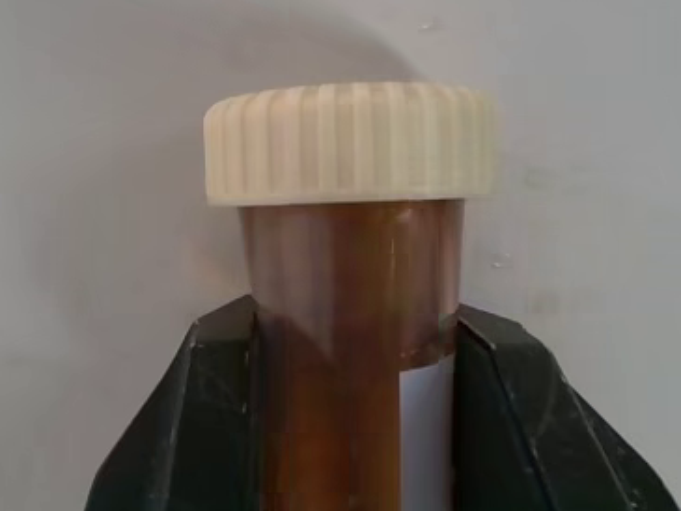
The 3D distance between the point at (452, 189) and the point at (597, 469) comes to 3 cm.
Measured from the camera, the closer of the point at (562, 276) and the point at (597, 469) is the point at (597, 469).
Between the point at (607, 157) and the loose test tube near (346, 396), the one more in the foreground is the loose test tube near (346, 396).
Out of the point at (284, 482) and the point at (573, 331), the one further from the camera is the point at (573, 331).
